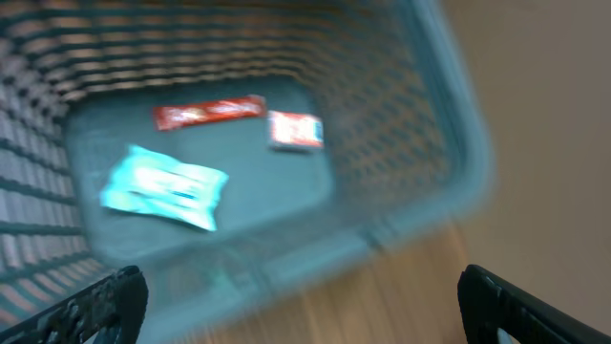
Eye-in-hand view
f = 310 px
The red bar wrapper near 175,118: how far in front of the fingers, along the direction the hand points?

14.0 inches

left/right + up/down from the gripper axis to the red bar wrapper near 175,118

7.3 inches to the left, 2.0 inches down

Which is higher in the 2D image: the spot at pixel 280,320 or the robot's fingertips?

the robot's fingertips

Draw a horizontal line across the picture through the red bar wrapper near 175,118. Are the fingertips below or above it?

below

